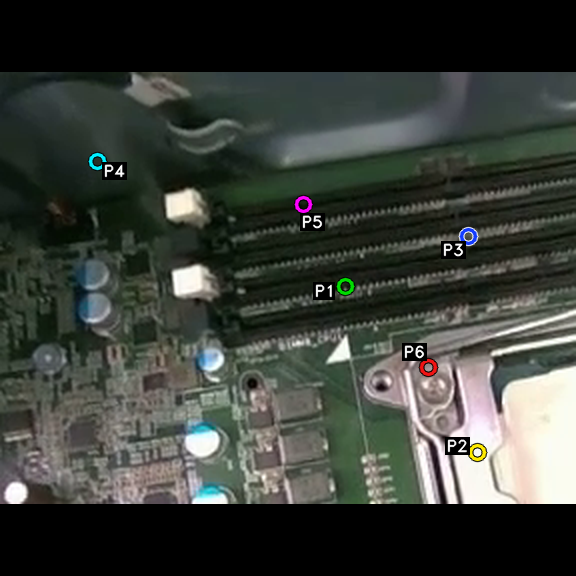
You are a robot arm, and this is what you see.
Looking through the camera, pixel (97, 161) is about 21 cm away.
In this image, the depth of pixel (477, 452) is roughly 18 cm.
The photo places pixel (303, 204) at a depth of 21 cm.
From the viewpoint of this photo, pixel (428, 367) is 19 cm away.
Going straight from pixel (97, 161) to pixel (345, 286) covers 7 cm.
